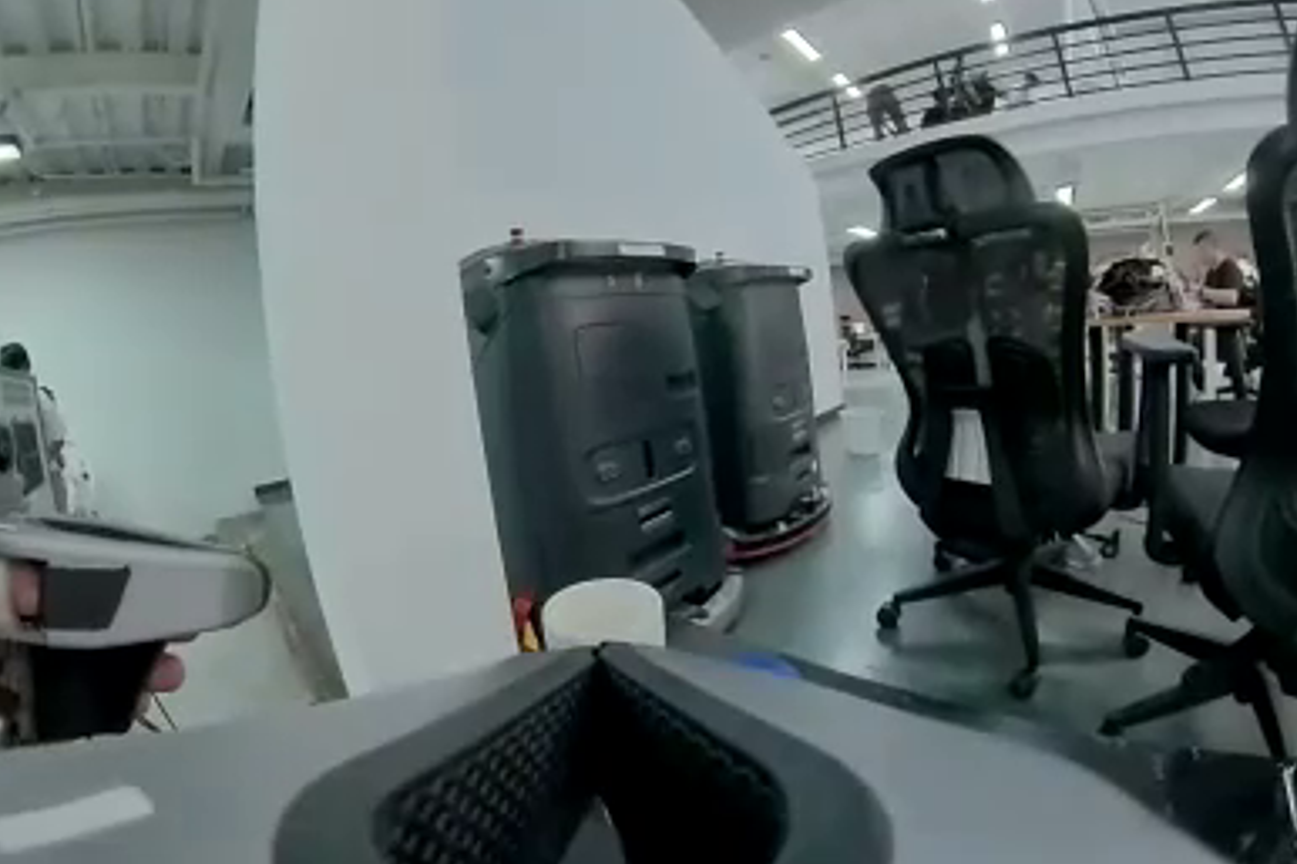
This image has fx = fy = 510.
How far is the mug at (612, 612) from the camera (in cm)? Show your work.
Actual size ≈ 8.2 cm
Edge pixels: (541, 617), (662, 609)
Size in the image = √((662 - 541)² + (617 - 609)²) = 121 px
Depth = focal length × actual size / size in the image = 510 × 8.2 / 121 = 34.6 cm
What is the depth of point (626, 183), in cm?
197.8
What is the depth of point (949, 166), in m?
0.768
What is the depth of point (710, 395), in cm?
170.4
